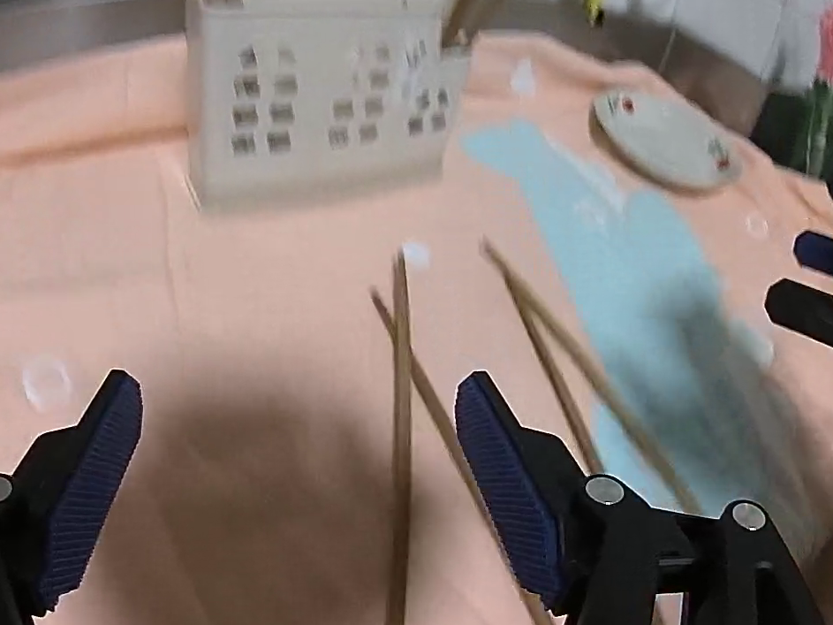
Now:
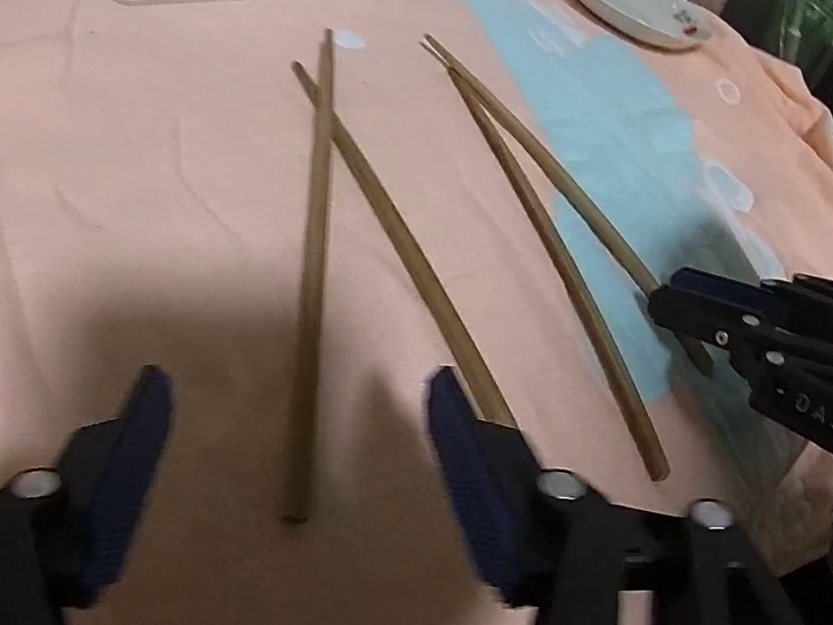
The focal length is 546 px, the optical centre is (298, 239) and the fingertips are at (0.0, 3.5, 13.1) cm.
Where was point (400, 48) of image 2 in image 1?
[461, 257]
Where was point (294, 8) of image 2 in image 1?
[363, 211]
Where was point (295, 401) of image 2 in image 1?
[390, 594]
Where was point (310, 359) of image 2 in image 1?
[401, 574]
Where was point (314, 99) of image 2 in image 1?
[392, 335]
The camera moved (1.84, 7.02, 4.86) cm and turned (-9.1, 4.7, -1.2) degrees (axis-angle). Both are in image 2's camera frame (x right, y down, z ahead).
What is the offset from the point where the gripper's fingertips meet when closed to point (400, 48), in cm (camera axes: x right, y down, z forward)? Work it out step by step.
Same point in image 1: (461, 257)
Lens distortion: too large to triangulate
Depth by eye ≈ 30.6 cm
Right of the camera ≈ 6.0 cm
Down from the camera ≈ -11.4 cm
Offset = (right, down, depth) - fingertips = (6.0, -11.4, 30.6) - (0.0, 3.5, 13.1) = (6.0, -14.9, 17.5) cm
Is that point where the fingertips would close? no
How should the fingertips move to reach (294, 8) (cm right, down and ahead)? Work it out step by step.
Same point in image 1: (363, 211)
Lens distortion: too large to triangulate
Depth by eye ≈ 31.8 cm
Right of the camera ≈ -0.3 cm
Down from the camera ≈ -14.4 cm
Offset = (right, down, depth) - fingertips = (-0.3, -14.4, 31.8) - (0.0, 3.5, 13.1) = (-0.3, -17.9, 18.7) cm
Is that point where the fingertips would close? no
